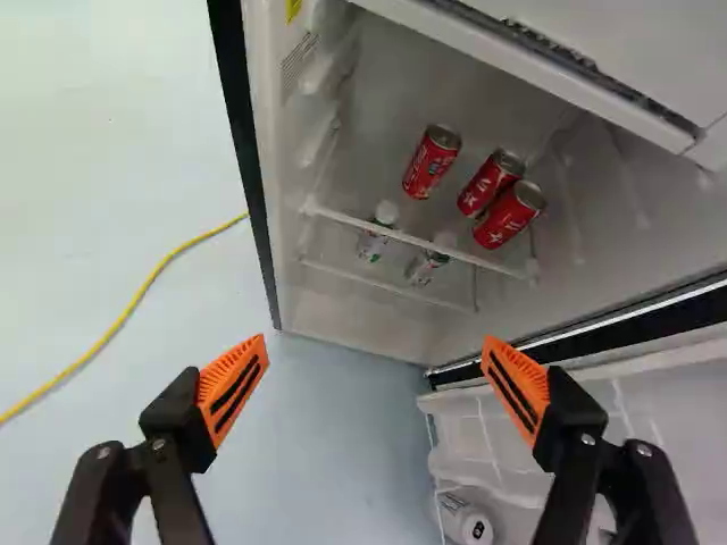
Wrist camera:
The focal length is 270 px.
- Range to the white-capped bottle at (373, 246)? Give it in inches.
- 21.4 in.
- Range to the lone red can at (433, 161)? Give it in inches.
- 15.4 in.
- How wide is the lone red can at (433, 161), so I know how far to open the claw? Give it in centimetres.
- 5.3 cm.
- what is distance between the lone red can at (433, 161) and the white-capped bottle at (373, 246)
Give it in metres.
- 0.203 m.
